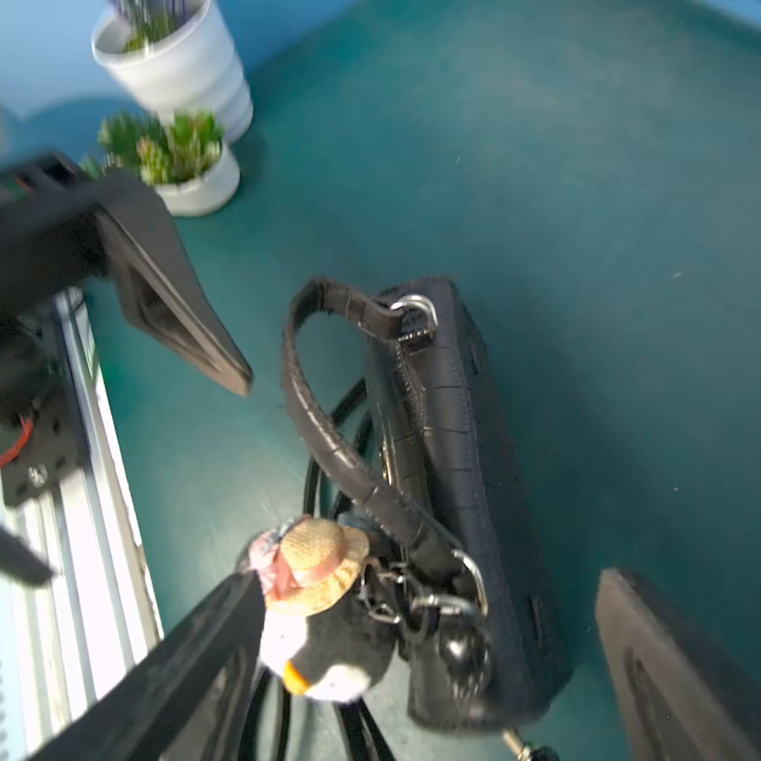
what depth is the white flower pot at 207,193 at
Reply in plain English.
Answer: The camera sees the white flower pot at 207,193 at a depth of 18.4 in.
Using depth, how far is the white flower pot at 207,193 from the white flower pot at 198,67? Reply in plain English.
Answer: A string stretched from the white flower pot at 207,193 to the white flower pot at 198,67 would measure 4.8 in.
